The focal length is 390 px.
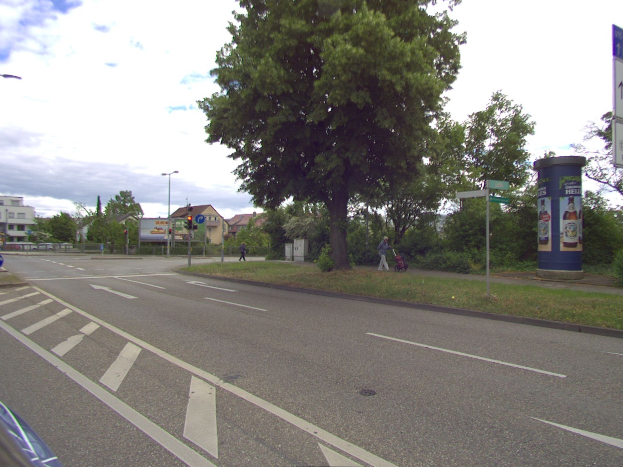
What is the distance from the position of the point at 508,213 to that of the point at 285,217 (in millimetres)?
14972

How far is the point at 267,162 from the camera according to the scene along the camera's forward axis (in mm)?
15815

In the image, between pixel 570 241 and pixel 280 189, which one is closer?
pixel 570 241

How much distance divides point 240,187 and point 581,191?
12.0m

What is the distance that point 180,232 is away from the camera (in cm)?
4818

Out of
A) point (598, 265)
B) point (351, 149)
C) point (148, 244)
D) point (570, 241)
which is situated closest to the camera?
point (351, 149)

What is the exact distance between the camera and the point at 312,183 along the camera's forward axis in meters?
14.9

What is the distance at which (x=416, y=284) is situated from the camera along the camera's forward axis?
10740 millimetres

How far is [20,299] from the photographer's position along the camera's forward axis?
29.8 feet

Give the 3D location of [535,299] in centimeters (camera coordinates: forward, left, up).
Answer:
(848, -500, -142)

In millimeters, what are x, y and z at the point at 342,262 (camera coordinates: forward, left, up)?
(15014, -1205, -1086)

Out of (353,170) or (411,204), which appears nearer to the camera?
(353,170)

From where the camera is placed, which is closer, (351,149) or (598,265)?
(351,149)

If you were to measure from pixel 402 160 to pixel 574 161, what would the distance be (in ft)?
19.7

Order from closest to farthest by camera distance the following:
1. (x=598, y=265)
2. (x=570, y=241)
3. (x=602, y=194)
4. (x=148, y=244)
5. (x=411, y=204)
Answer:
(x=570, y=241), (x=598, y=265), (x=602, y=194), (x=411, y=204), (x=148, y=244)

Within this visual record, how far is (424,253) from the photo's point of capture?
18641mm

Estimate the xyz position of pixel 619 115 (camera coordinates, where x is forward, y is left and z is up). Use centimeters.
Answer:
(732, -599, 223)

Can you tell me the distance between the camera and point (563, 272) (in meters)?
13.0

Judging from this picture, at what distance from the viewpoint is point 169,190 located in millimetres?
39107

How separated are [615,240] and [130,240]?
49.2 meters

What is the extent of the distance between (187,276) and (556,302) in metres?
13.4

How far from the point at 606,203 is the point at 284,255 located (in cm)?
1800

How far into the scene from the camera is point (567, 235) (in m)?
13.0
